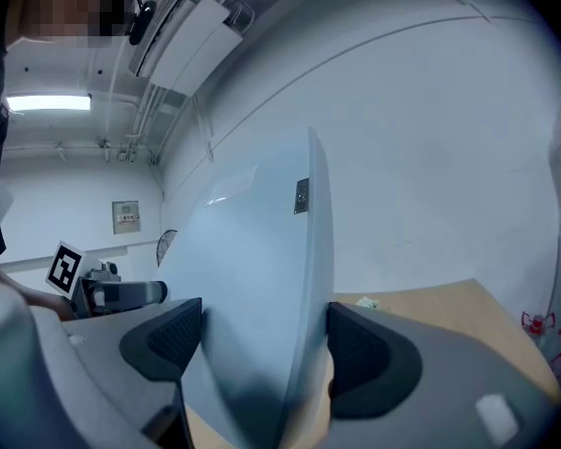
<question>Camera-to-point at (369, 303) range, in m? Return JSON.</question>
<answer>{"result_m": 0.54}</answer>
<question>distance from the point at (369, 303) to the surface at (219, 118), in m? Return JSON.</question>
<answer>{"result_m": 1.99}</answer>
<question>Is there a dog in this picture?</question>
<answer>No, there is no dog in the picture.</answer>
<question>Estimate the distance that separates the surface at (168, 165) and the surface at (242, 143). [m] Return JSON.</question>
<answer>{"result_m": 1.98}</answer>
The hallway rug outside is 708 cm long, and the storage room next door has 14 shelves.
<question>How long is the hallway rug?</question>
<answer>The hallway rug is 708 cm long.</answer>
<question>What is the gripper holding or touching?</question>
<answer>A pale, whitish-blue flat-sided object</answer>
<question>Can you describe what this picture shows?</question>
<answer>A wide-angle view in a white-walled room shows gripper fingers around a pale, flat-sided object above a light wooden surface, with a ceiling light and a black-and-white square marker off to the left.</answer>
